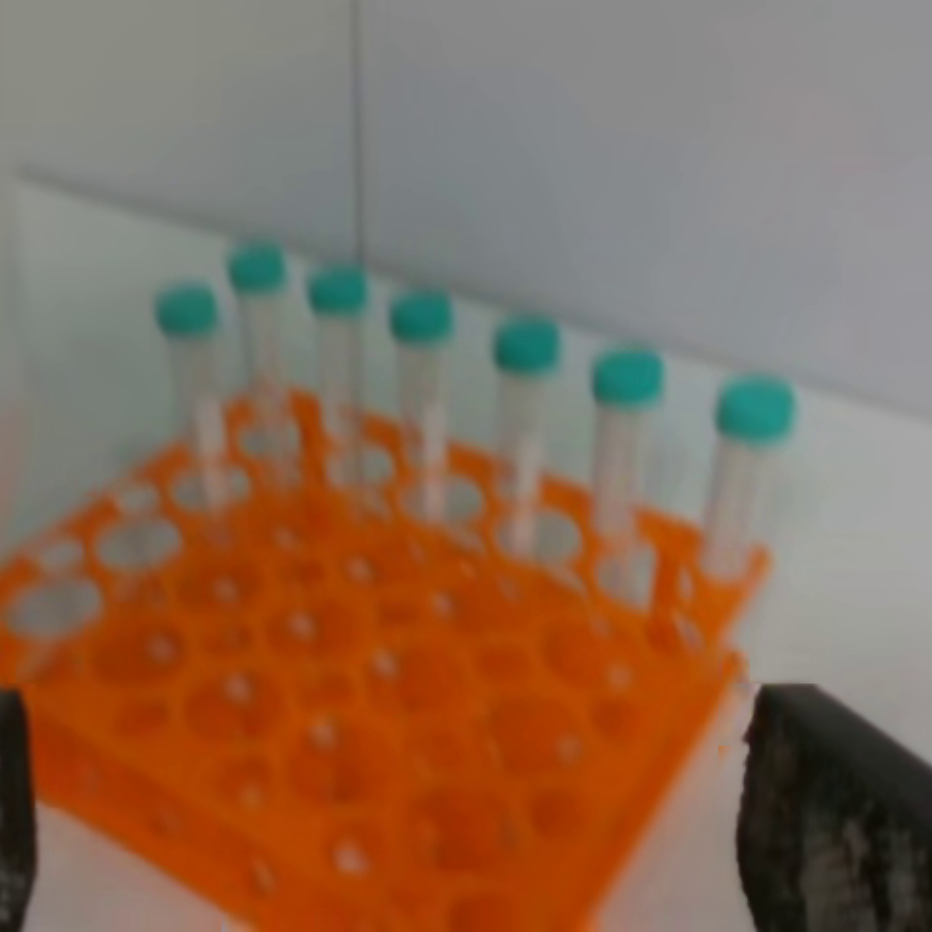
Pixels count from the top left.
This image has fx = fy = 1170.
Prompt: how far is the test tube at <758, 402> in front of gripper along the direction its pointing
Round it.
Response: About 21 centimetres

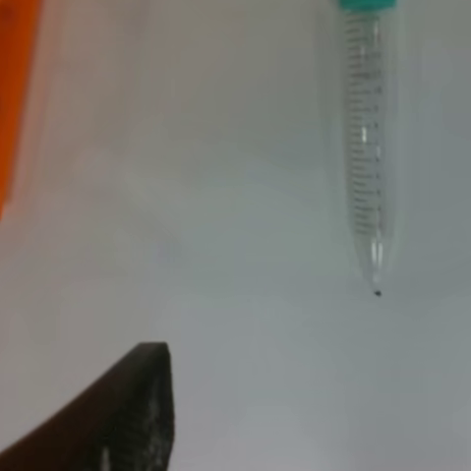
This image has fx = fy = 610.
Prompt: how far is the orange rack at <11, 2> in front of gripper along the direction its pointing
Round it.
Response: About 14 centimetres

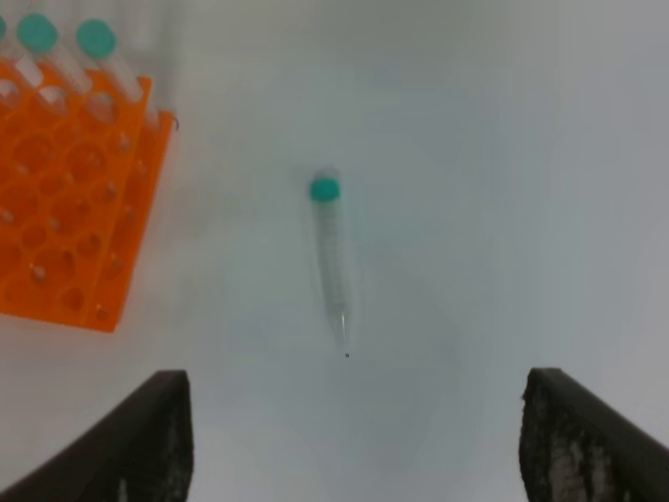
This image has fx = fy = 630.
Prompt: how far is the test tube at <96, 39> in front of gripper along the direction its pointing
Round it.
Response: About 30 centimetres

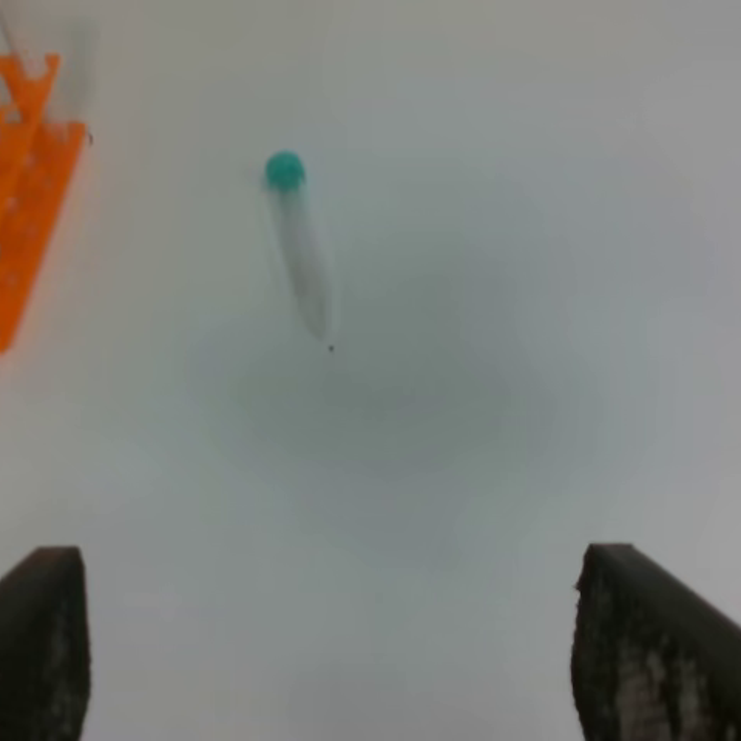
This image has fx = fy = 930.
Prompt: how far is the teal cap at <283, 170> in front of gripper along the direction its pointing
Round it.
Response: About 41 centimetres

